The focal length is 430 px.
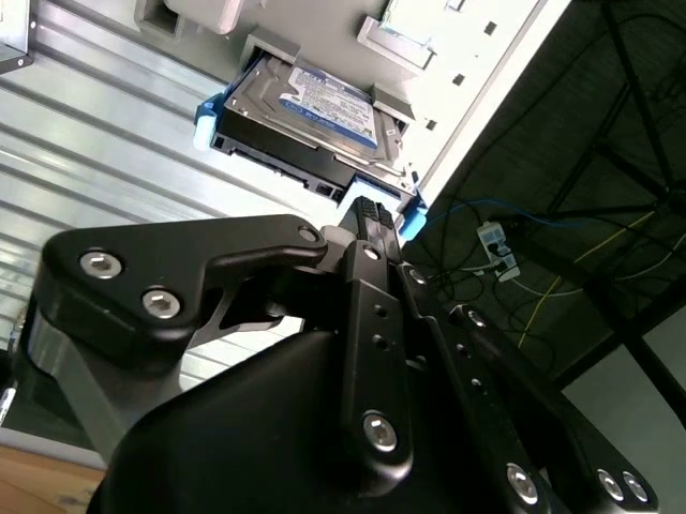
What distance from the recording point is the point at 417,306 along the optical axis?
111 millimetres

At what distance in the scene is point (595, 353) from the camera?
1623mm

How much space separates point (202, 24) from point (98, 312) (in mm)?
158

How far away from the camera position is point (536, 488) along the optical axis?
0.07m

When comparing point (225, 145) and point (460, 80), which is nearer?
point (225, 145)

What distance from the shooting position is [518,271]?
142.2 cm

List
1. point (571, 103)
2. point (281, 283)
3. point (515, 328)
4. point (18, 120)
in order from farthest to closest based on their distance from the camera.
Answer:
1. point (515, 328)
2. point (571, 103)
3. point (18, 120)
4. point (281, 283)

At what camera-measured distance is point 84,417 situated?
7.0cm

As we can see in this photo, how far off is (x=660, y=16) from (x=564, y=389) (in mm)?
1345

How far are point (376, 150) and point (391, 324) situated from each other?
15.6 cm

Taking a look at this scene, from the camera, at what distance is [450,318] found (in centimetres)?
12.0

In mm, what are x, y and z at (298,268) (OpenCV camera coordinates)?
(-11, 3, 112)

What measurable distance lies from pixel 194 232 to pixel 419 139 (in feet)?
0.96

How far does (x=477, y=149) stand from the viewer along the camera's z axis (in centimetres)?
121.2

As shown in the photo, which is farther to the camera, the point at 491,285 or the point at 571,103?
the point at 491,285

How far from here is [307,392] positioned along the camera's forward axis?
75mm

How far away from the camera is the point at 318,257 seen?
116mm

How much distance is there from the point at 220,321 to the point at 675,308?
57.43 inches

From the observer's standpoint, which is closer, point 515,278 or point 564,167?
point 564,167

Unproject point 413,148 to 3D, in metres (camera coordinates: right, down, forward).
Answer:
(0.060, -0.090, 0.357)

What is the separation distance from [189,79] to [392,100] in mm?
159

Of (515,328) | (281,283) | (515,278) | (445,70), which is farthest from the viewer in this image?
(515,328)

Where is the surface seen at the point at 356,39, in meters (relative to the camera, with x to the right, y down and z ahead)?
(0.011, -0.156, 0.304)
